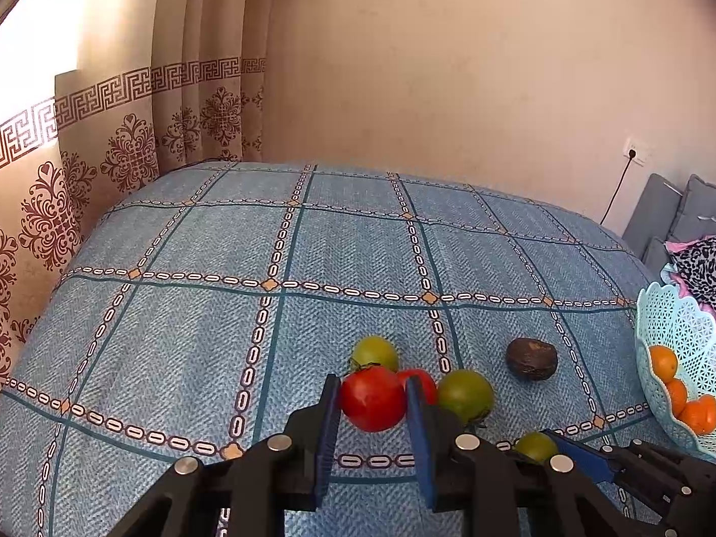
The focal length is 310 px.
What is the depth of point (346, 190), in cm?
37.4
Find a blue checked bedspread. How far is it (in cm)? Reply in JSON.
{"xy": [197, 329], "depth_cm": 19.0}
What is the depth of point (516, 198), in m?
0.477
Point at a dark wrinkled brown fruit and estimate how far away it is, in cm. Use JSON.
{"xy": [532, 359], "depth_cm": 19.4}
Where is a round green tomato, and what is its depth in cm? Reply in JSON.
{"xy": [464, 395], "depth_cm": 16.2}
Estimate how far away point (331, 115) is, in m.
0.905
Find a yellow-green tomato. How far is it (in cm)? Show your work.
Pixel: (374, 351)
Endpoints: (352, 352), (397, 354)
Size in the image = sqrt((397 - 352)^2 + (354 - 352)^2) = 45 px
Actual size: about 2.7 cm
Depth = focal length * actual size / size in the image = 310 * 2.7 / 45 = 18.6 cm
